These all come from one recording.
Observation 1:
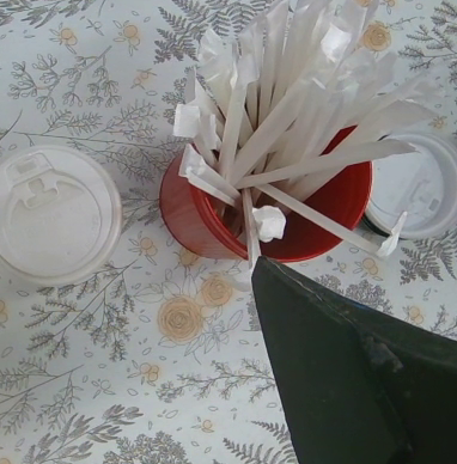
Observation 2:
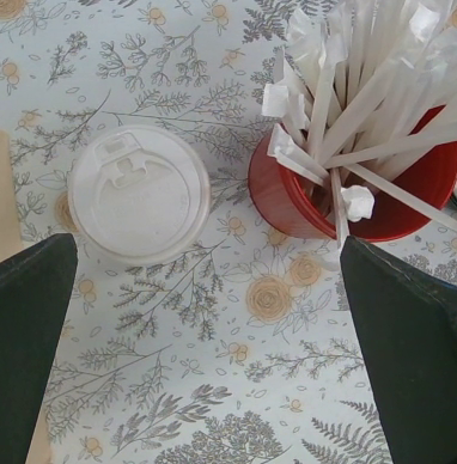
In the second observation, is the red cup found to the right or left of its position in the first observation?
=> Right
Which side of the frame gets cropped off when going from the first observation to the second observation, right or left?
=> Right
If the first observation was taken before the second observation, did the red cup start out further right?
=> No
